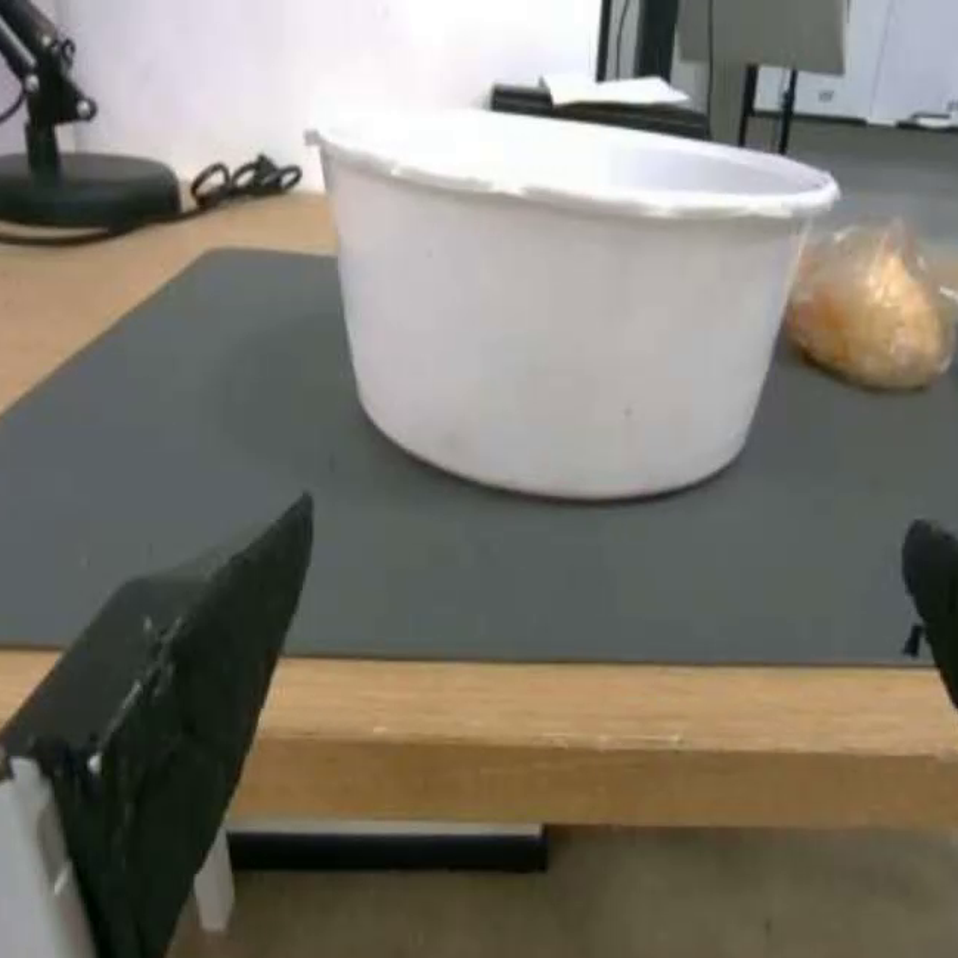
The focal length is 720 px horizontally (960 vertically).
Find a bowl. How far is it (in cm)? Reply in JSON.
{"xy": [580, 312], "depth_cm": 25.1}
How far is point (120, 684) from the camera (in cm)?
7.7
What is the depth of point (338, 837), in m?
1.146
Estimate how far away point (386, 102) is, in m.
0.747
